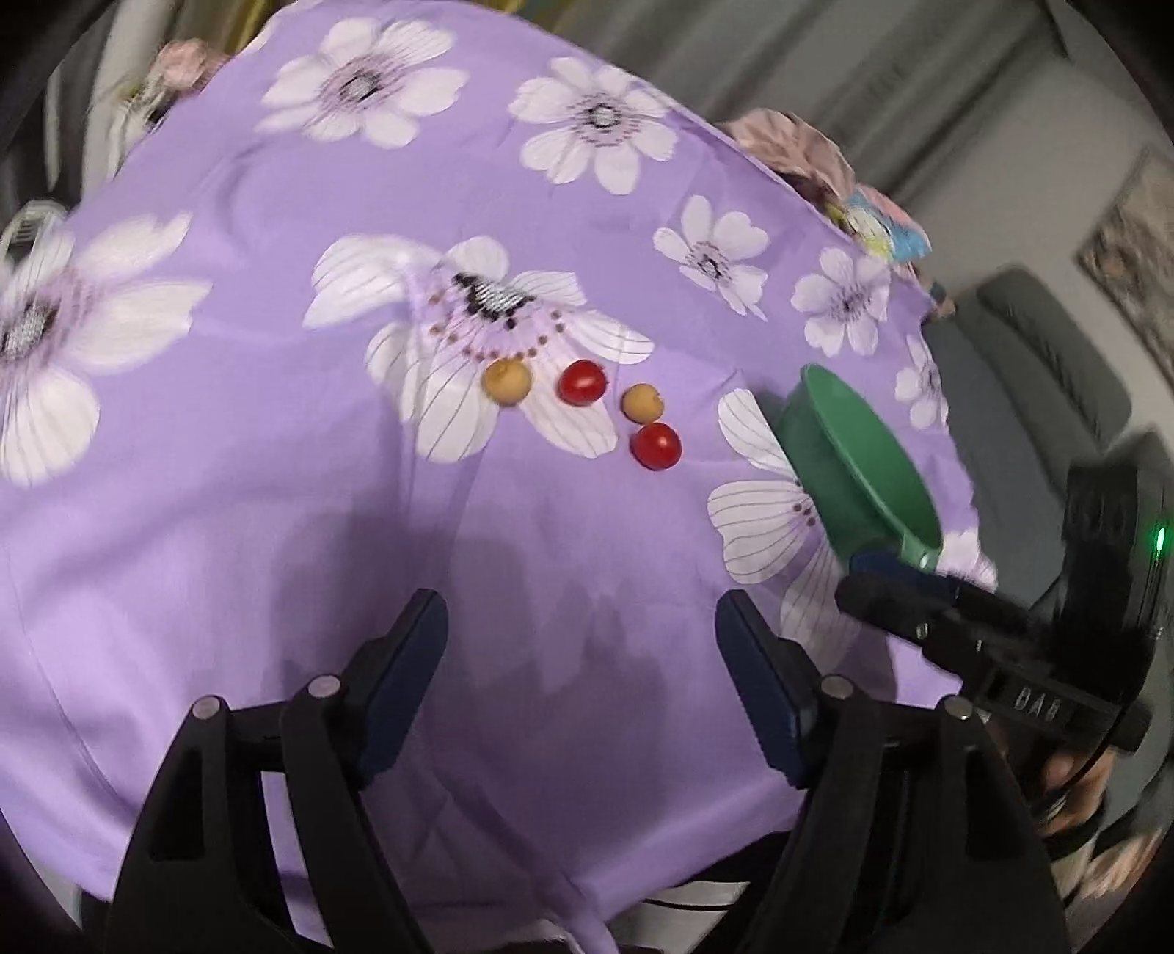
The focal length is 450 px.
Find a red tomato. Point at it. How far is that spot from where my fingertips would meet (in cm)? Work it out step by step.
Where the fingertips would meet: pixel (588, 597), depth ≈ 13.1 cm
Red tomato: pixel (582, 382), depth ≈ 27.1 cm
Ahead = object depth − fingertip depth = 27.1 − 13.1 = 14.0 cm
Right of the fingertips ≈ -0.4 cm
Down from the fingertips ≈ -9.4 cm
Straight-line distance = √(ahead² + right² + down²) = √(14.0² + (-0.4)² + (-9.4)²) = 16.9 cm
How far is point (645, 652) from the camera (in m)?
0.198
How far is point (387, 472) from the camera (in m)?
0.158
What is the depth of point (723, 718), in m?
0.191
